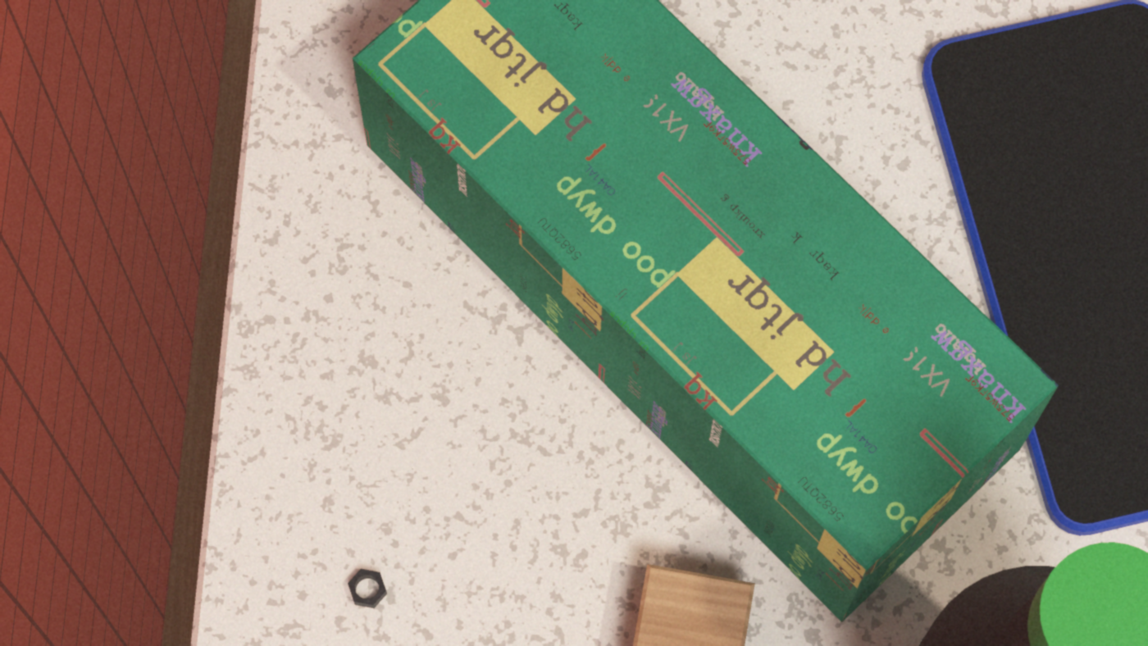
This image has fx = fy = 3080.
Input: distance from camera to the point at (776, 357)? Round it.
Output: 81 centimeters
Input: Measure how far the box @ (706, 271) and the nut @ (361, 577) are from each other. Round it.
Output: 13 centimeters
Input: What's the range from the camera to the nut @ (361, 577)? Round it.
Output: 86 centimeters
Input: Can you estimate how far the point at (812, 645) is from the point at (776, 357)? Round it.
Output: 10 centimeters
